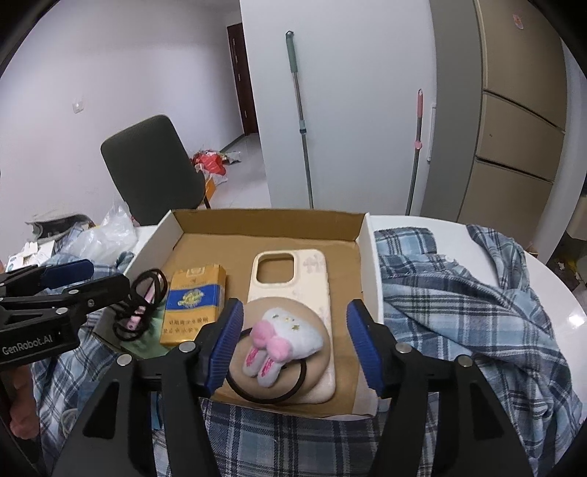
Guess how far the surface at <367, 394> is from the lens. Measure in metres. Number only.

0.108

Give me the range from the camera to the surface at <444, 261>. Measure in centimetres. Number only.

21.5

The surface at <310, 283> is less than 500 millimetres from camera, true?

Yes.

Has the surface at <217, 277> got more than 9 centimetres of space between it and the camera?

Yes.

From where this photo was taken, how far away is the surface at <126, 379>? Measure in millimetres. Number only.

49

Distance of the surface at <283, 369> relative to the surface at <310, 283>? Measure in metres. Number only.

0.086

